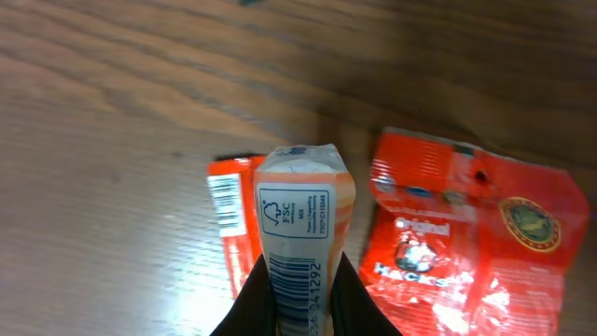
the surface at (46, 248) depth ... 17.4 cm.
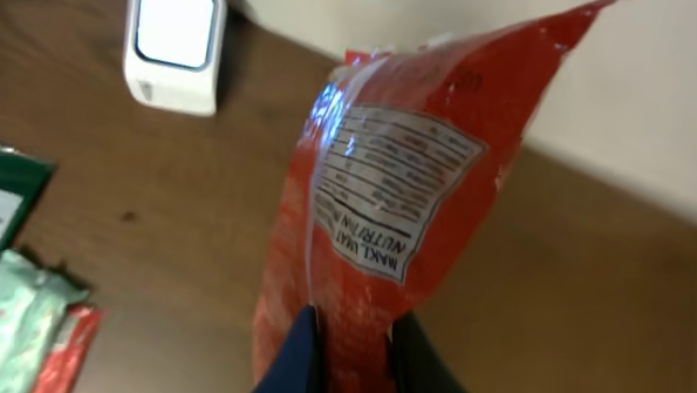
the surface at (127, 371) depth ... 37.4 cm.
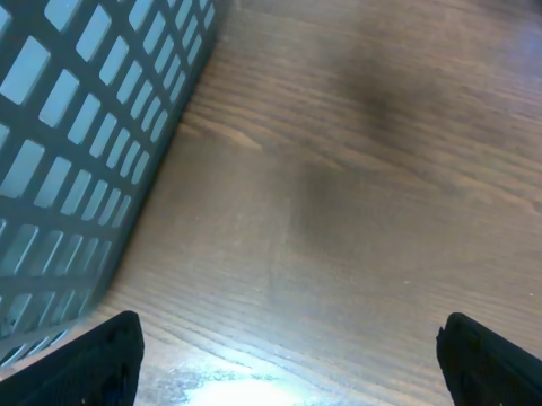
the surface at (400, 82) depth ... 33.9 cm.
